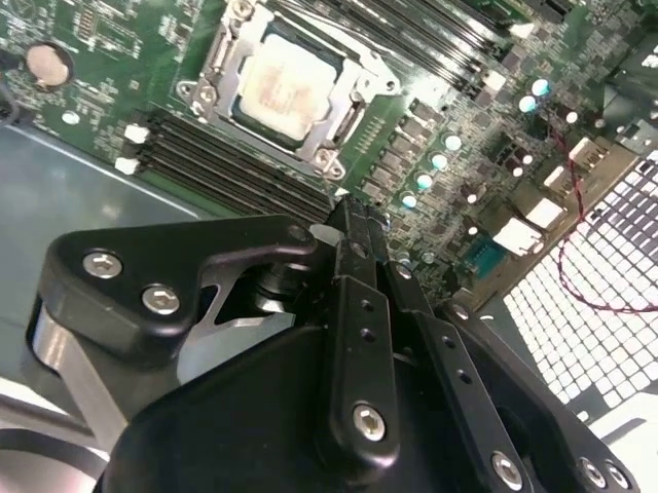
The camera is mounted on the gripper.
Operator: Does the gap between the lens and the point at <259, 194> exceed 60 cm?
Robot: No.
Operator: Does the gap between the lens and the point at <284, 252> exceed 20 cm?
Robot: No.
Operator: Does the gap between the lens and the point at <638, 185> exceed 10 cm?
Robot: Yes.
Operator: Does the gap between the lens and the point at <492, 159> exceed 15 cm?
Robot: Yes.
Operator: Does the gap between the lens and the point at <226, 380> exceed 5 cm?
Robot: Yes.
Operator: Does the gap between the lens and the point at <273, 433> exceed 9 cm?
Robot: No.
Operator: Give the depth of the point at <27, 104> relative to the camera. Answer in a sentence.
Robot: I'd say 22.4 cm.
